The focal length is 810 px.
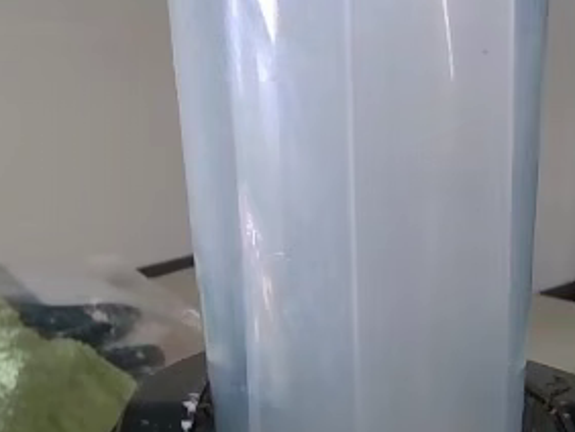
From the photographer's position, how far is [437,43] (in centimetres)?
7.1

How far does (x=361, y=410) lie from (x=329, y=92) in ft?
0.095

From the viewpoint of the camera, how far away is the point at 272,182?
0.073 metres

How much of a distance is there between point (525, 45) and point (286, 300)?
0.102ft

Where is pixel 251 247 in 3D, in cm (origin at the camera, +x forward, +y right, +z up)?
(7.5, -0.3, -0.3)

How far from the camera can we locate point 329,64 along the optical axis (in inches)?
2.79

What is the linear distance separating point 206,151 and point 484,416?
37 millimetres

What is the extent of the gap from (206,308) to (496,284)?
0.028 m

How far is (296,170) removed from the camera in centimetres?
7.2

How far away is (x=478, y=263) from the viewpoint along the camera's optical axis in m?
0.074

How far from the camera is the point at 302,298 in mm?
73

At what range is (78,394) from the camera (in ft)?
1.301

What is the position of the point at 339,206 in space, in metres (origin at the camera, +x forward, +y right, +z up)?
(0.071, 0.005, 0.001)

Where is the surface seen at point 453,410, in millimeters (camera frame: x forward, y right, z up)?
(74, 16, -18)

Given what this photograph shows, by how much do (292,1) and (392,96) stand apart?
0.039 ft

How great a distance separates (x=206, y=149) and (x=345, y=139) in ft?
0.046

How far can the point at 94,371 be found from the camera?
41.4 cm

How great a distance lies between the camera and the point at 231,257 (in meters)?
0.077
